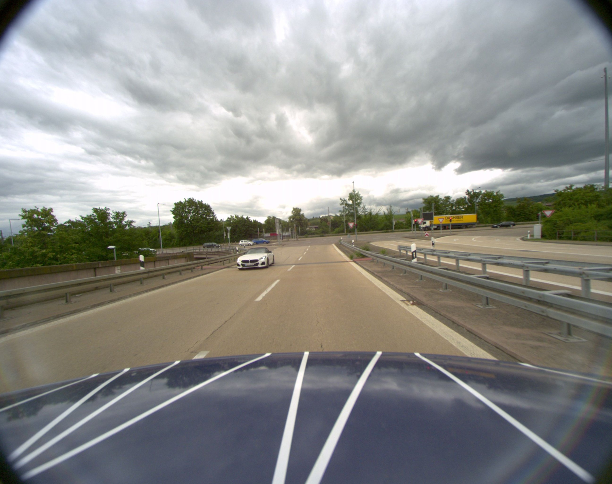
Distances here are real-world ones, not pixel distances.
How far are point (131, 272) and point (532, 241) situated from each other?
117ft

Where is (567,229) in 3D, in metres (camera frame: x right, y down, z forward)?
(26.85, -1.49, 22.13)

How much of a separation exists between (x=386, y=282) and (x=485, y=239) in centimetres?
2861

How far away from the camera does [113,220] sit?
106ft

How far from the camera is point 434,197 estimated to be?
6323cm

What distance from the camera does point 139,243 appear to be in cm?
3345

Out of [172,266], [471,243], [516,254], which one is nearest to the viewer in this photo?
[172,266]

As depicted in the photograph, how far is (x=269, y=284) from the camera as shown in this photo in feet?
28.8

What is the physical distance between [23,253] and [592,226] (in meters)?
57.1

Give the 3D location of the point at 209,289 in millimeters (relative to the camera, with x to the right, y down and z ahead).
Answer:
(-3768, 1737, 8249)

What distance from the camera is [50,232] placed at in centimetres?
2517

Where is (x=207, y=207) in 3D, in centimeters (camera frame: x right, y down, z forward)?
(-3400, -1236, 7301)

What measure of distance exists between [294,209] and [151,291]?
63891 millimetres

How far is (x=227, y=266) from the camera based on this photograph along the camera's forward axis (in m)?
16.4

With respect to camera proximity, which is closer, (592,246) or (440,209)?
(592,246)

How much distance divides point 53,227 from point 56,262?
17.3 feet

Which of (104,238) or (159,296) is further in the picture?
(104,238)

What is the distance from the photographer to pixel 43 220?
24876mm

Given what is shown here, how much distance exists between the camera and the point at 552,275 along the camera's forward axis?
431 cm

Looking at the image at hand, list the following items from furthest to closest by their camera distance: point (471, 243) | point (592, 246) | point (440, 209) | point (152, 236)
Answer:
point (152, 236)
point (440, 209)
point (471, 243)
point (592, 246)

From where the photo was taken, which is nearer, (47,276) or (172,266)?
(47,276)

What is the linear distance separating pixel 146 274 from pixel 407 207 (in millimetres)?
57650

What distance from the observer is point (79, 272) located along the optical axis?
716 centimetres
